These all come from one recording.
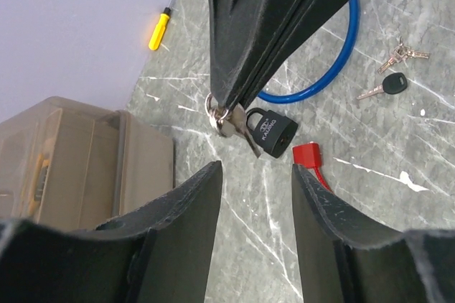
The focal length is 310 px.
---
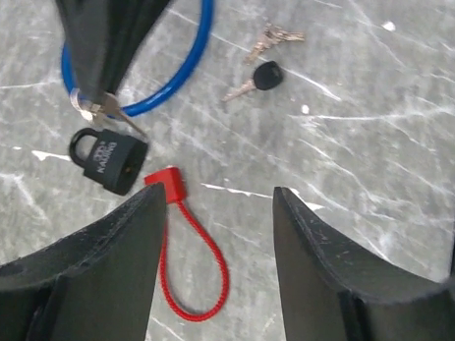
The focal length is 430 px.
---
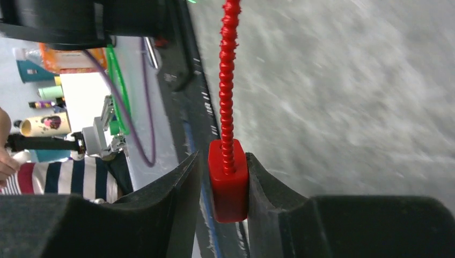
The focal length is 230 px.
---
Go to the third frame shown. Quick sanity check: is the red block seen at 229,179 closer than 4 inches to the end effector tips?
Yes
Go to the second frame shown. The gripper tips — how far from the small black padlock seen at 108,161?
The fingertips are 11.2 inches from the small black padlock seen at 108,161.
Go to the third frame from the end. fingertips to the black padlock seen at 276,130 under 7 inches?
No
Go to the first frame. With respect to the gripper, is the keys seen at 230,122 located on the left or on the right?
That's left.
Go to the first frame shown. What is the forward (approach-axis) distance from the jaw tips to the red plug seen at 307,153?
Roughly 6.0 inches ahead of the tips.
